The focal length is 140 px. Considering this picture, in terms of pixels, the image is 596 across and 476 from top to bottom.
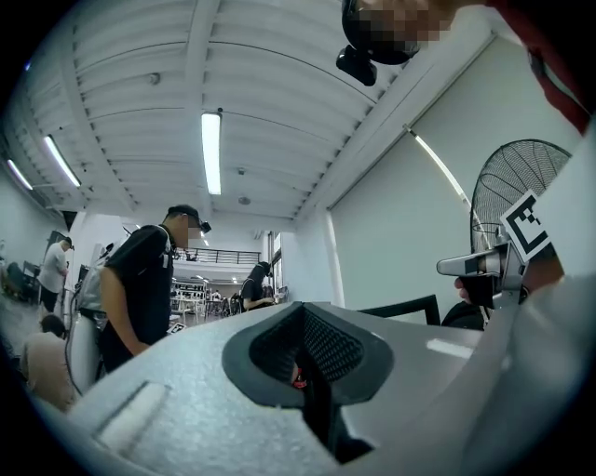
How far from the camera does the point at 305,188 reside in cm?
249.0

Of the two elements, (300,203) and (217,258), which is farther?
(217,258)

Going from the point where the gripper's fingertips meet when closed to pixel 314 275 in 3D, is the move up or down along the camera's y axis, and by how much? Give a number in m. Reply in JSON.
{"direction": "down", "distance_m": 0.651}

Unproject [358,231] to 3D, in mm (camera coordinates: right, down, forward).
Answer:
(812, -55, 1862)

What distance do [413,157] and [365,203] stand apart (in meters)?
0.820

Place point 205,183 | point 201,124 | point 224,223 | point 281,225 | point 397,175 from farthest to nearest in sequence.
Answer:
point 281,225
point 224,223
point 205,183
point 397,175
point 201,124

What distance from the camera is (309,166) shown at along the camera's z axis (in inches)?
80.64

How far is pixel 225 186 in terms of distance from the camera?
2186 mm

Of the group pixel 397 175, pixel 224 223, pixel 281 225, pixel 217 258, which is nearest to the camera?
pixel 397 175

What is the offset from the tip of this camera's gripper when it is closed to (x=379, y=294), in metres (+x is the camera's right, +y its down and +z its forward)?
(0.915, 0.623, 1.315)

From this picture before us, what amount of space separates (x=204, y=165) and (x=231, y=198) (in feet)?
3.721

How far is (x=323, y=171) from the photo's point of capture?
7.093 feet

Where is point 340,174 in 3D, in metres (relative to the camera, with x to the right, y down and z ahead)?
(0.598, -0.905, 1.915)

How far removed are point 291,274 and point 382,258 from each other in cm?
233.3

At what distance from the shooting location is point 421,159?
106.5 centimetres

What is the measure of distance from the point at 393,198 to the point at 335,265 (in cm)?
124.2

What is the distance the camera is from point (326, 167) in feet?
6.860

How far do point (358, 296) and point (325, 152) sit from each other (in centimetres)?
204.5

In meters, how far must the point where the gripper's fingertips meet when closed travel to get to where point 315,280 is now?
2.382

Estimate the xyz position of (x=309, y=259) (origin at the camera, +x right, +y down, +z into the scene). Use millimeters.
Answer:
(192, 455, 2623)

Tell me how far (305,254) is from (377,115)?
2500 millimetres

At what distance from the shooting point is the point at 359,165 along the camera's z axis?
1.705 metres

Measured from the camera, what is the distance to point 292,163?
1956 mm

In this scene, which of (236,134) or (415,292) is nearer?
(415,292)

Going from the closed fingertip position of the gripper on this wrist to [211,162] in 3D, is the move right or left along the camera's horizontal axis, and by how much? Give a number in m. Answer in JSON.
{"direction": "left", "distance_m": 1.032}

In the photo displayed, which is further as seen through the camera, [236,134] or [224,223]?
[224,223]

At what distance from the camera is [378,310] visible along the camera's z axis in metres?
0.430
